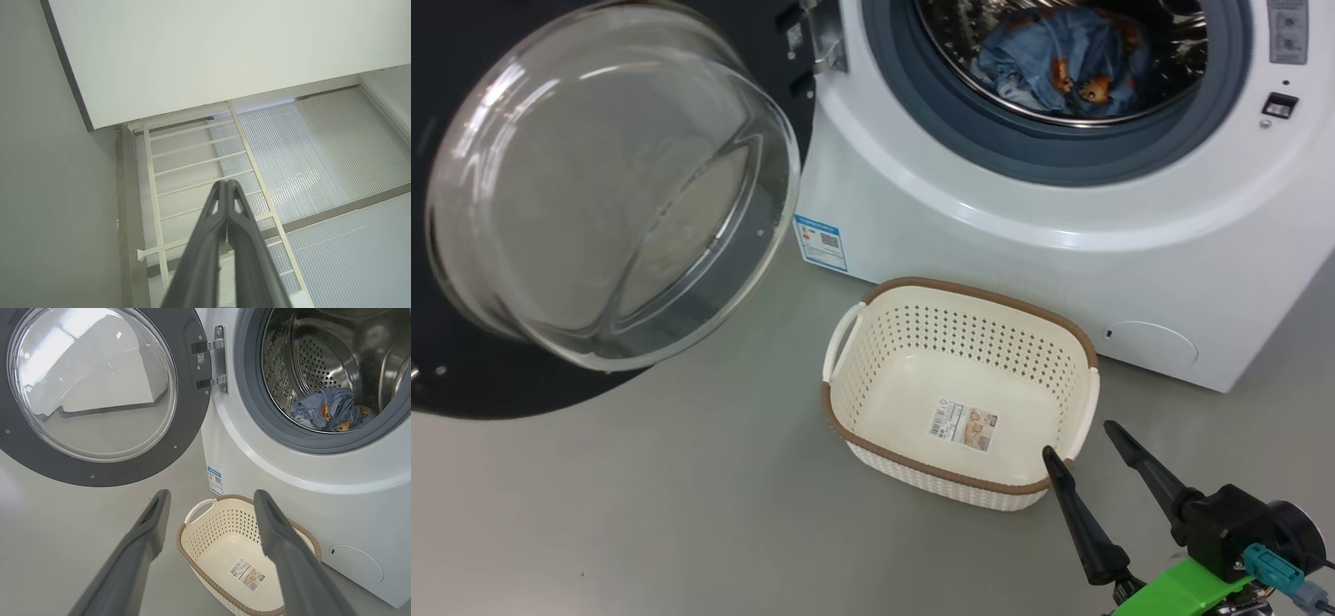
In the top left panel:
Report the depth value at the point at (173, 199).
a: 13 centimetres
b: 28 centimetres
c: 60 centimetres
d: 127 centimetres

d: 127 centimetres

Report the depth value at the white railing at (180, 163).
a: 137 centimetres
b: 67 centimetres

a: 137 centimetres

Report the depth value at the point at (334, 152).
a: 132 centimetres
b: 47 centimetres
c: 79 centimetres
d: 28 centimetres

a: 132 centimetres

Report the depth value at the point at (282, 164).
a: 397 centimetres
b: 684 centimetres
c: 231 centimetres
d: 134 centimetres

d: 134 centimetres

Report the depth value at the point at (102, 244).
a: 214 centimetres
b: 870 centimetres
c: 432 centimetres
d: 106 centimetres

d: 106 centimetres

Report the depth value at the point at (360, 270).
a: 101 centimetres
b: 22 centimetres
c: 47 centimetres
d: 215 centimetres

a: 101 centimetres

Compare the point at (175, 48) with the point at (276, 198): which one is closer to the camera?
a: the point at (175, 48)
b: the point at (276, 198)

a: the point at (175, 48)

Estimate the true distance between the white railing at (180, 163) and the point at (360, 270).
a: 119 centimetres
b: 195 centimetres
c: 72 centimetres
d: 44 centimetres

a: 119 centimetres

